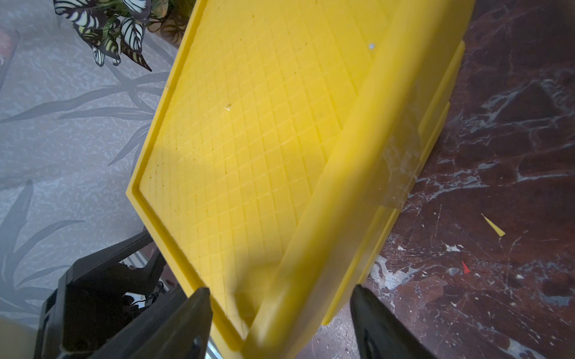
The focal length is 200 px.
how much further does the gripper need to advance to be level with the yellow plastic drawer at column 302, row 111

approx. 1.5 in

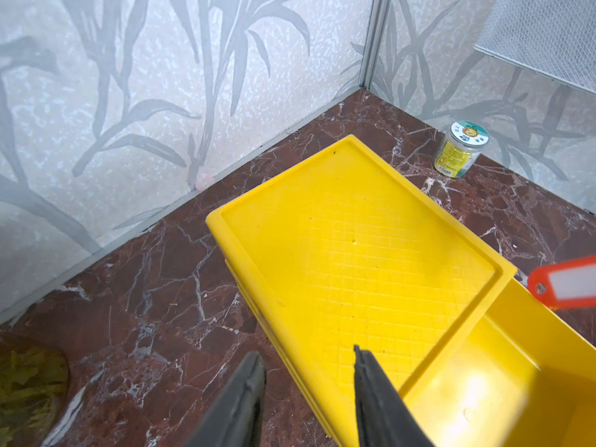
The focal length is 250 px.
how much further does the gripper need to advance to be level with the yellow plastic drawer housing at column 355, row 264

approx. 4.3 in

